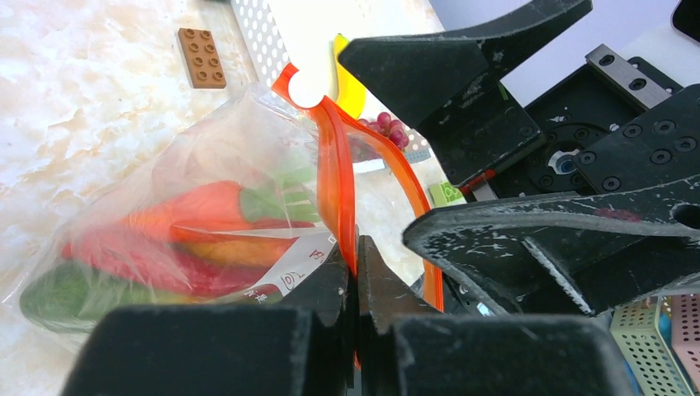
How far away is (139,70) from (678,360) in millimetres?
981

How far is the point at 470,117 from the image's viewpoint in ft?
0.637

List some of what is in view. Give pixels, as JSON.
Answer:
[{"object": "orange-red zipper", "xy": [337, 157]}]

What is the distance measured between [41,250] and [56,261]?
0.60 inches

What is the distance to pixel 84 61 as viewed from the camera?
309mm

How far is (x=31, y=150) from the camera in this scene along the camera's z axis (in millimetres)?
270

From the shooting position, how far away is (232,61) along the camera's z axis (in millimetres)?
397

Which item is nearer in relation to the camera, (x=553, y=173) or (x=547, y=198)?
(x=547, y=198)

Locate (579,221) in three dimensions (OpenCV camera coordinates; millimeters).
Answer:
(62, 7, 99)

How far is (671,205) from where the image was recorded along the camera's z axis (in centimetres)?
10.2

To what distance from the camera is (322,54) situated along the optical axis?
1.570 ft

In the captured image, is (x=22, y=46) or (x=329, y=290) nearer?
(x=329, y=290)

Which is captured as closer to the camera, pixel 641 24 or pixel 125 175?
pixel 125 175

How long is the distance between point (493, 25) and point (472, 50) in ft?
0.070

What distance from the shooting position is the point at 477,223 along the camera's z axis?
0.095m

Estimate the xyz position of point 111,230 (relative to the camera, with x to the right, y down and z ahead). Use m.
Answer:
(-0.188, 0.025, 0.271)

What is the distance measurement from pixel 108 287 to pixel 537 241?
0.286 m

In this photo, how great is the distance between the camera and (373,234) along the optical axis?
0.443 meters
